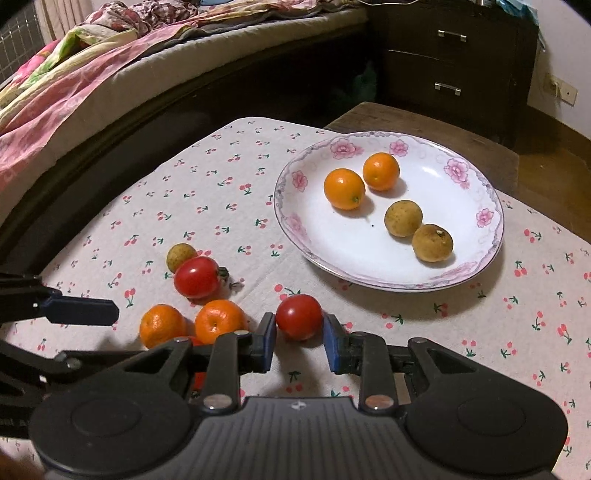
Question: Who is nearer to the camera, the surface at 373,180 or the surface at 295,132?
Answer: The surface at 373,180.

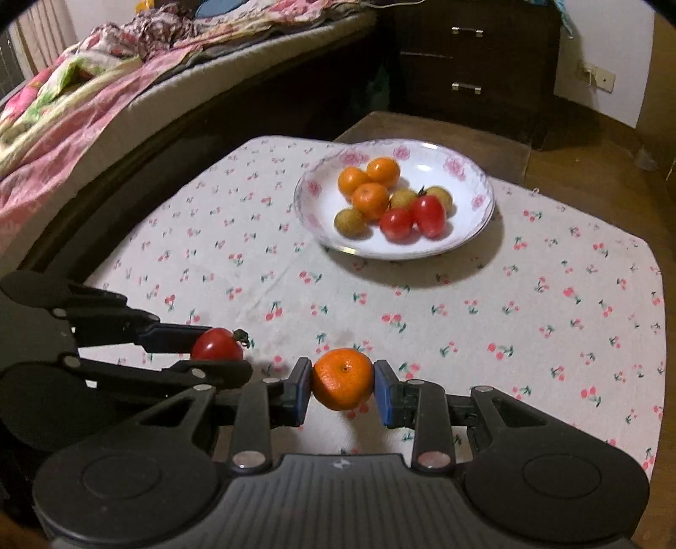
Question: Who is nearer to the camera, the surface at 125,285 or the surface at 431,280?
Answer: The surface at 431,280.

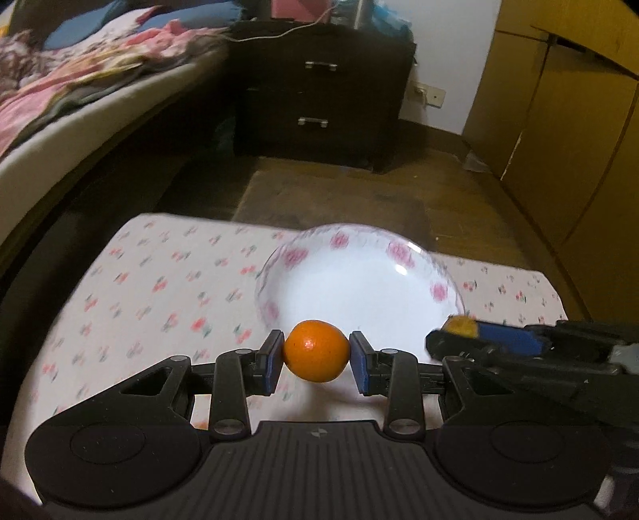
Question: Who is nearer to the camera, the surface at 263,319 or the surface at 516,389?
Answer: The surface at 516,389.

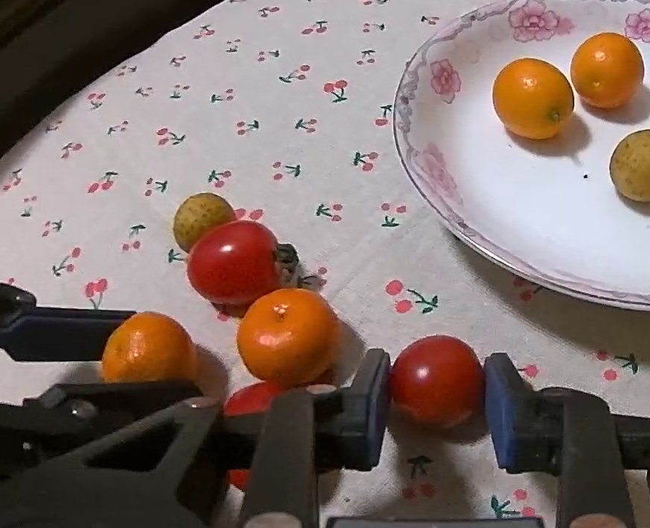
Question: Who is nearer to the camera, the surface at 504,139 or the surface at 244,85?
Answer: The surface at 504,139.

